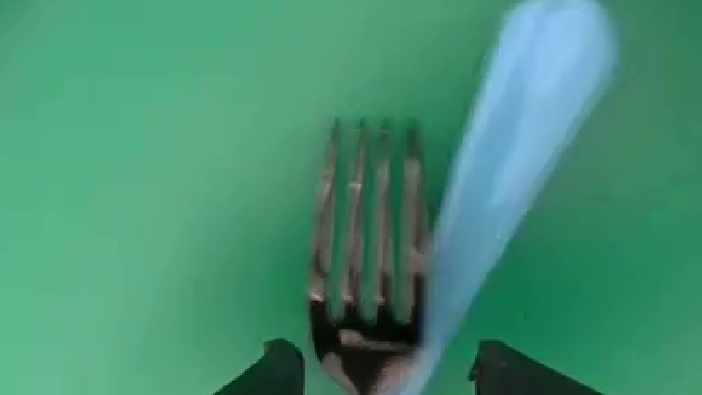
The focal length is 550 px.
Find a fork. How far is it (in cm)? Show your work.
Position in the image: (367, 264)
Edges: (310, 320), (419, 326)
Span in the image = sqrt((419 - 310)^2 + (326 - 320)^2) = 109 px
Actual span: about 2.2 cm
Depth = focal length * actual span / span in the image = 550 * 2.2 / 109 = 11.1 cm
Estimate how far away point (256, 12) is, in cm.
11.4
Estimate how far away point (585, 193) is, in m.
0.12
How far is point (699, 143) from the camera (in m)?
0.11
